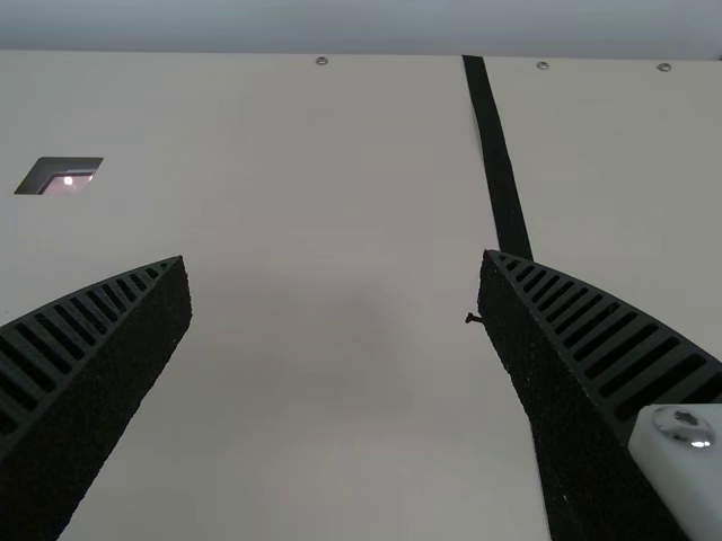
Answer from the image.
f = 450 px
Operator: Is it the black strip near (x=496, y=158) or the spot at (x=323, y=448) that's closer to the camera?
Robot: spot at (x=323, y=448)
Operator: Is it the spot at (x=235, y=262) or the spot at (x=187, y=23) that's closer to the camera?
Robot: spot at (x=235, y=262)
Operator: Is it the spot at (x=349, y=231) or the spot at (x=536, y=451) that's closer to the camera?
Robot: spot at (x=536, y=451)
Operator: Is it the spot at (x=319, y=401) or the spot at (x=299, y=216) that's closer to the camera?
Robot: spot at (x=319, y=401)
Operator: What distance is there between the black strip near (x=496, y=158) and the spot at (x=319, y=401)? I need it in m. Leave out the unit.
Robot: 0.275
